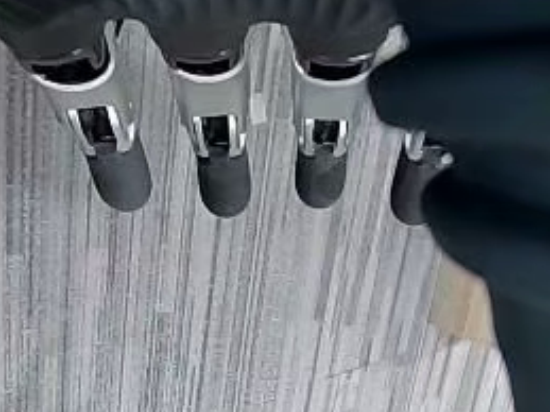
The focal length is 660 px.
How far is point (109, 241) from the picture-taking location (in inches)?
25.72

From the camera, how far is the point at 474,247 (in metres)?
0.069

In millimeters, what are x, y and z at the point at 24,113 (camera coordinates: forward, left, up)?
(579, 209, 74)

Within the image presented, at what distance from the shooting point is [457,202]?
0.239 feet

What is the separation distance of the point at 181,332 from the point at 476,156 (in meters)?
0.697

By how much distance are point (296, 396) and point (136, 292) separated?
33.6 cm

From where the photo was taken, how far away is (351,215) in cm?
90.5

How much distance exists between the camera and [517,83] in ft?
0.199

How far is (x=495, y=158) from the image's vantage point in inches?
2.65

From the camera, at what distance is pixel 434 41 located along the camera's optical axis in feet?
0.222

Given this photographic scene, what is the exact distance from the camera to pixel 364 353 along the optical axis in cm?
100.9

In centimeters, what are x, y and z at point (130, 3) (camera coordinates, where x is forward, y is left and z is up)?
(9.8, 2.0, 2.7)

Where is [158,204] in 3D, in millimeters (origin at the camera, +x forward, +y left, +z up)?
(683, 118, 0)

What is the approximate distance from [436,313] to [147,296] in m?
0.599

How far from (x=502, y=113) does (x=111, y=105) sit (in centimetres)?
10.5

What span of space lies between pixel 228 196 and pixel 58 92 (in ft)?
0.269

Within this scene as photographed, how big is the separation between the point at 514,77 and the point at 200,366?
0.745 m

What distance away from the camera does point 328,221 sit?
870mm
